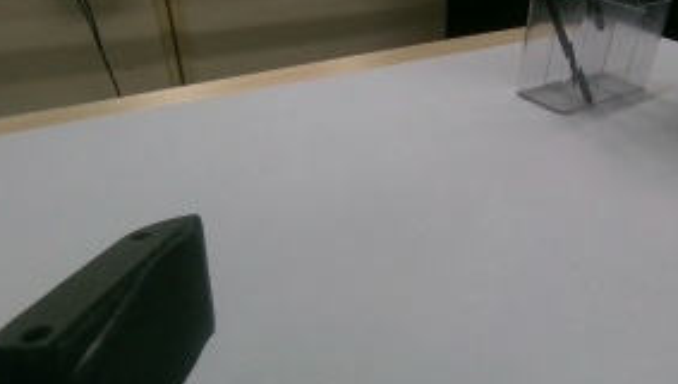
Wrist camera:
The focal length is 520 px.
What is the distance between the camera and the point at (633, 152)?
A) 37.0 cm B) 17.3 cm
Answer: A
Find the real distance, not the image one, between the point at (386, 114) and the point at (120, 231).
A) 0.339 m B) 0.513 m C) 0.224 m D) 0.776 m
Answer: C
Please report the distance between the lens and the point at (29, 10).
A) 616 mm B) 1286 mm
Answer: B
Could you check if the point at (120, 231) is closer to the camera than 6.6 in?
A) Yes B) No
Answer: B
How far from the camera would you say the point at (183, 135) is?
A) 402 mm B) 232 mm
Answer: A
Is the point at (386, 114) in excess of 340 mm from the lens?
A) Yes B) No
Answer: A
